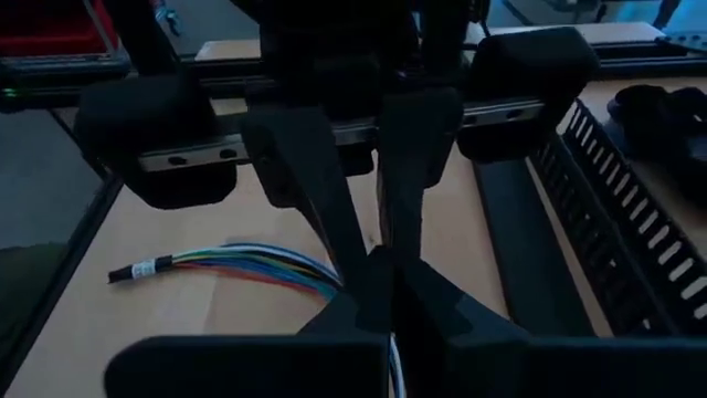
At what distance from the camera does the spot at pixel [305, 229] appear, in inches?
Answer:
12.4 inches
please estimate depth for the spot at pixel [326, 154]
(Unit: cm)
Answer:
12.5 centimetres
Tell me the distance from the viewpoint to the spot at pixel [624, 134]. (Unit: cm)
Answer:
36.0 centimetres
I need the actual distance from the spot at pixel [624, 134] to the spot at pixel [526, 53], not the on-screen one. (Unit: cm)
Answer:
30.9 centimetres
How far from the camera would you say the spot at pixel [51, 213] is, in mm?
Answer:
1247 millimetres
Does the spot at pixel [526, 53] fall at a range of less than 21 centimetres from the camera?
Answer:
Yes
